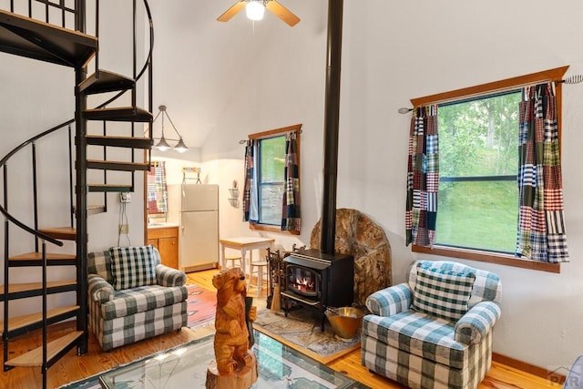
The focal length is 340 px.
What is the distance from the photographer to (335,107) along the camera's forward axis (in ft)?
11.8

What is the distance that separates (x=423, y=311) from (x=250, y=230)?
10.3 ft

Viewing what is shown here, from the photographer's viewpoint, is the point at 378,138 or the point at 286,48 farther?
the point at 286,48

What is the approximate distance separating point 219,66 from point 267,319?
3.70 meters

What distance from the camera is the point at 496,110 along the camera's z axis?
9.45 feet

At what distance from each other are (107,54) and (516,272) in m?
4.43

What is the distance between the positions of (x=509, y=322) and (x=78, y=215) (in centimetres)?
363

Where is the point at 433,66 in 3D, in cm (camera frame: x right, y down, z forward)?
(134, -122, 320)

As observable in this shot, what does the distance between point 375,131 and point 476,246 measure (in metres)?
1.51

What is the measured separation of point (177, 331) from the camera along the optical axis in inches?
131

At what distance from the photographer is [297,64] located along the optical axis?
4.52m

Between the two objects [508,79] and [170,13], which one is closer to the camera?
[508,79]

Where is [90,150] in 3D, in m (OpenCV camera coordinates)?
(-2.12, -0.46, 3.55)

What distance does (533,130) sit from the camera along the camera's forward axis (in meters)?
2.54

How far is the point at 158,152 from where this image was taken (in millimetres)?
6082

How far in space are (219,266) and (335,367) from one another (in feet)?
11.8

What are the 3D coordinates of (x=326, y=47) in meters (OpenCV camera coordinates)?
(0.41, -1.70, 3.91)

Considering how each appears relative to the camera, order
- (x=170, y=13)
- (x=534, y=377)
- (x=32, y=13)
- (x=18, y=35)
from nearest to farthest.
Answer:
(x=18, y=35) < (x=534, y=377) < (x=32, y=13) < (x=170, y=13)

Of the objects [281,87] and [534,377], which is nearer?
[534,377]

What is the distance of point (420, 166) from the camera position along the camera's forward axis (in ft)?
10.4

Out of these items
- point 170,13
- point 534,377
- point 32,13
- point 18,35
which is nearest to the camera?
point 18,35

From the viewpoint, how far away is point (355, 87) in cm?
383

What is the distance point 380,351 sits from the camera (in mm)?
2514
